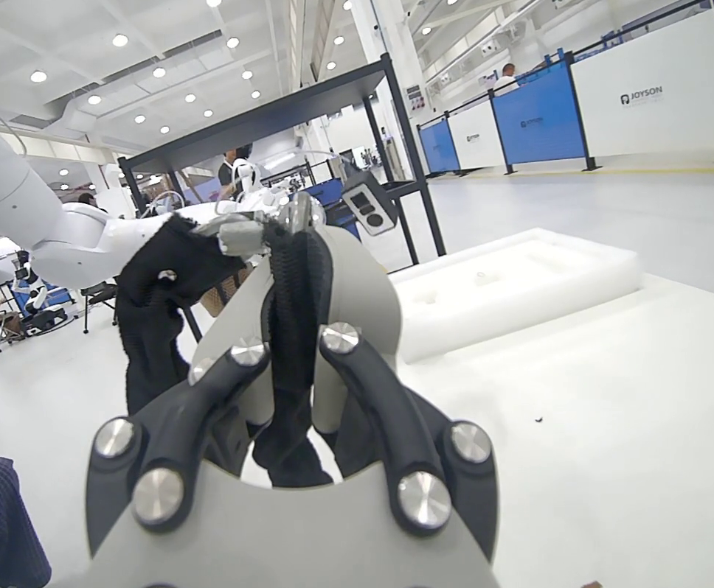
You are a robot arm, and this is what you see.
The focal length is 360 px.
**I'm wondering how far the point at (619, 84) is from the white table at (584, 396).**
Estimated: 3.63 metres.

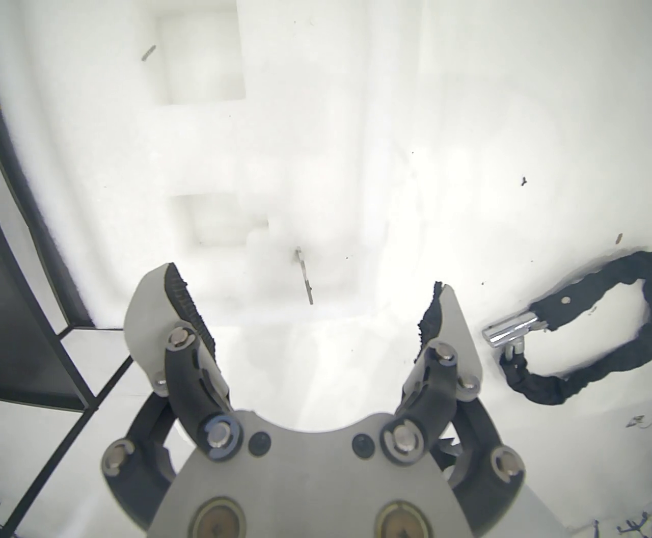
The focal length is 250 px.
**I'm wondering how far the small metal pin at (148, 52) is from the white foam tray at (305, 128).**
Estimated: 0.08 metres.

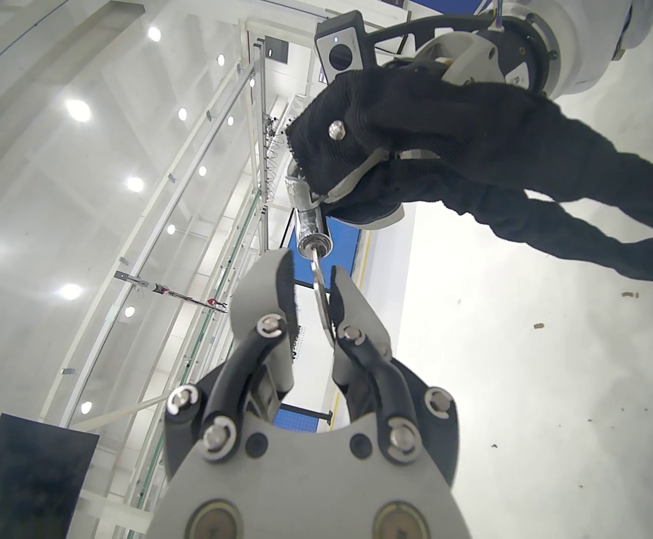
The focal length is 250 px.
**I'm wondering how far the point at (183, 206) is from the point at (122, 266).**
Estimated: 1.85 metres.

